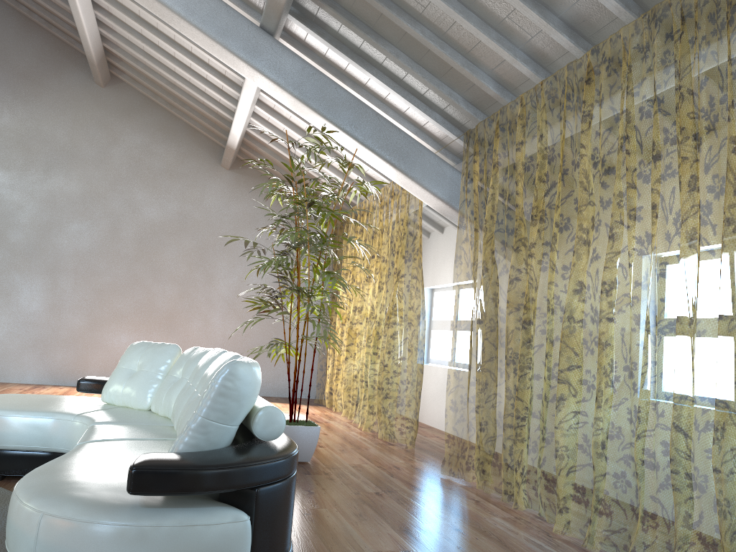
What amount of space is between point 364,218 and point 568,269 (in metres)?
13.8

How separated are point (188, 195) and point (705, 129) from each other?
681cm

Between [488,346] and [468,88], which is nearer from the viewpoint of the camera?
[468,88]

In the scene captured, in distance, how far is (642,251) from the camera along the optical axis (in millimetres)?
8270

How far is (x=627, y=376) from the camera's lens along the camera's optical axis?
7.77m

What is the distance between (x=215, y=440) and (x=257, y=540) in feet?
1.14

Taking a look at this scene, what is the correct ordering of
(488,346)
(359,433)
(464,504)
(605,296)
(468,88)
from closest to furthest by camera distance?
(464,504) < (468,88) < (359,433) < (605,296) < (488,346)

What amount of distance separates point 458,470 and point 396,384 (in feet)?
32.9

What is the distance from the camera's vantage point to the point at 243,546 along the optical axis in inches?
73.5

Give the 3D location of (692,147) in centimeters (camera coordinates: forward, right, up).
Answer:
(1113, 567, 224)

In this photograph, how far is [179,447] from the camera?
2.03 meters

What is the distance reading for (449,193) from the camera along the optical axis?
525 cm

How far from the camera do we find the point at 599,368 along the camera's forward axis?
11378mm

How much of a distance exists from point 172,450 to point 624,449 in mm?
7058

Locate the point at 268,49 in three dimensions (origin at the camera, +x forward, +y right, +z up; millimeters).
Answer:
(4901, -765, 1744)

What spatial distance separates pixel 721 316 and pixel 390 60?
7890 millimetres

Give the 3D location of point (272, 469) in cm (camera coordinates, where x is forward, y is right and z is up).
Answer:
(201, -30, -61)

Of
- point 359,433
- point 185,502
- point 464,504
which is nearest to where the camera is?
point 185,502

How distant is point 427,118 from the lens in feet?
17.3

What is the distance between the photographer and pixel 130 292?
872 centimetres

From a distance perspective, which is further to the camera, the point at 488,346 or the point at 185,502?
the point at 488,346

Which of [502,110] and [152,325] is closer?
[152,325]

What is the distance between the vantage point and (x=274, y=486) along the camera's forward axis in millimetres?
2015
